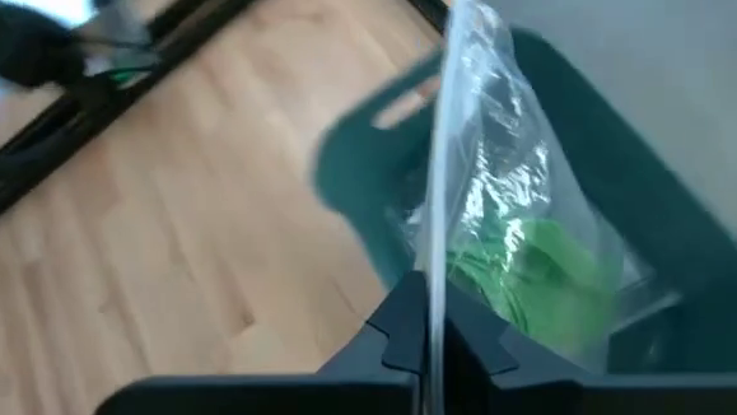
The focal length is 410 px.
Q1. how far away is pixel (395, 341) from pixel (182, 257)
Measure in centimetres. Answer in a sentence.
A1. The Euclidean distance from pixel (182, 257) to pixel (395, 341) measures 44.5 cm.

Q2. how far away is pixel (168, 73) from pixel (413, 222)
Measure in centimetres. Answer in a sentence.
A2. The Euclidean distance from pixel (413, 222) to pixel (168, 73) measures 38.9 cm.

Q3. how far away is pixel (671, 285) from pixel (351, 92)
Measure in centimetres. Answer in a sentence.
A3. The Euclidean distance from pixel (351, 92) to pixel (671, 285) measures 33.4 cm.

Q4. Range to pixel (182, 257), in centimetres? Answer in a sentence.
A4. Along the camera's viewing axis, pixel (182, 257) is 45.8 cm out.

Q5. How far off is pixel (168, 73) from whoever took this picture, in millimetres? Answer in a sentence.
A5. In camera coordinates, pixel (168, 73) has a depth of 537 mm.

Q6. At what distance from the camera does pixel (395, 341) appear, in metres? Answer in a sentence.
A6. In this image, the depth of pixel (395, 341) is roughly 0.067 m.

